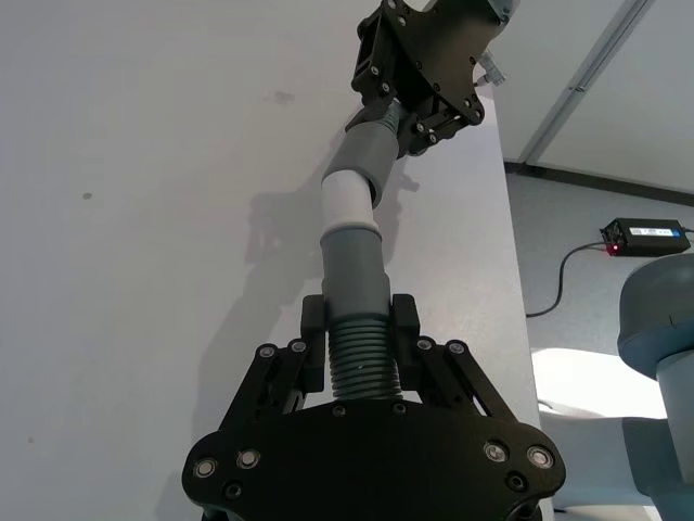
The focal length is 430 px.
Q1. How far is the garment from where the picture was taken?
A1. no garment visible

Q2. What's the camera-distance offset of the black power adapter at <648, 233> beyond the spot at <165, 192>?
A2. about 105.2 centimetres

Q3. How far away does the spot at <574, 250> sit from the point where this was shot?
A3. about 142.9 centimetres

